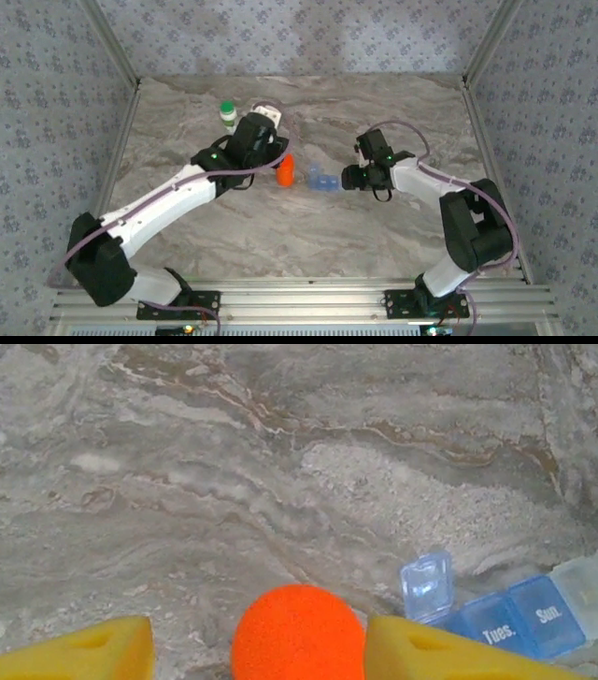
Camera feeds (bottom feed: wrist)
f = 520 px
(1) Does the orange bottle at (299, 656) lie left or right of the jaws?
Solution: Right.
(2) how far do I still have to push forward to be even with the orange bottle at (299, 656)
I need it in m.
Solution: 0.069 m.
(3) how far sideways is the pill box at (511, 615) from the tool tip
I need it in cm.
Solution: 13.5 cm to the right.
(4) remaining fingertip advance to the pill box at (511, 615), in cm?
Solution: 14.3 cm.
